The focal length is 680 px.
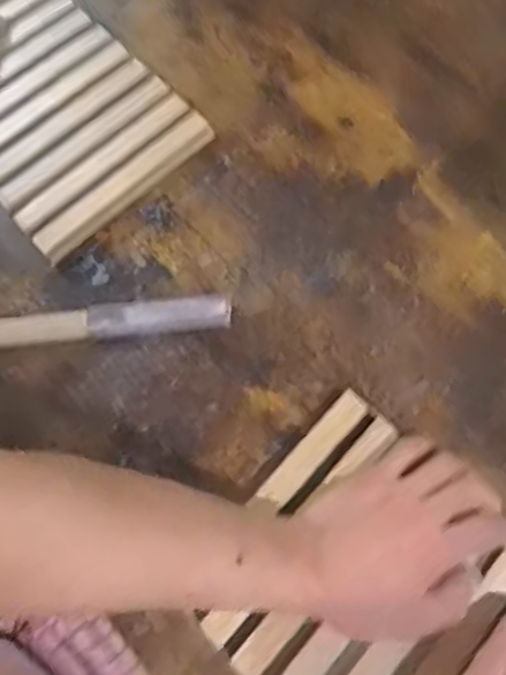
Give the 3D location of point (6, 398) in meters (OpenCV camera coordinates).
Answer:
(-0.196, 0.044, 0.610)

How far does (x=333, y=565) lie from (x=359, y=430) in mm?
104

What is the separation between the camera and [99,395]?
596 mm

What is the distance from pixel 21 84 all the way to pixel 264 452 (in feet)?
1.414

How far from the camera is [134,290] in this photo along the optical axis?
0.617m

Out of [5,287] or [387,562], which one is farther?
[5,287]

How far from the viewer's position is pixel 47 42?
2.280ft

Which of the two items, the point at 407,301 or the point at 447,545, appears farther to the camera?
the point at 407,301

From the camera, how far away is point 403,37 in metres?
0.682

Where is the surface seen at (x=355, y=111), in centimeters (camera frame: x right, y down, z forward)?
(9.8, -21.8, 62.7)

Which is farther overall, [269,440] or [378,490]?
[269,440]

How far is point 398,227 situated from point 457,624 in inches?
12.20

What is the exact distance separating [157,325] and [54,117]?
23.9 centimetres

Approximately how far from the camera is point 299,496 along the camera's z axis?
1.717 ft

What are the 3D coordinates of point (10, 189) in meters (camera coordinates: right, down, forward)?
(-0.215, -0.137, 0.642)

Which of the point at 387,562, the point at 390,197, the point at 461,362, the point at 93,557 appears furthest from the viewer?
the point at 390,197

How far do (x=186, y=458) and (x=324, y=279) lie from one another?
18.1cm

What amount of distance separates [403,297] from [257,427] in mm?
160

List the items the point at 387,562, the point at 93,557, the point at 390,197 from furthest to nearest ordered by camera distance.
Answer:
the point at 390,197 → the point at 387,562 → the point at 93,557

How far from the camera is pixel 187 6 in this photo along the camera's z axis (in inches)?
27.91

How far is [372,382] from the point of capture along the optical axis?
55.5cm

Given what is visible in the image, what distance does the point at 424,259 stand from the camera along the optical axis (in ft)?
1.905

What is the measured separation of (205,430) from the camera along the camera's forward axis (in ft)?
1.885
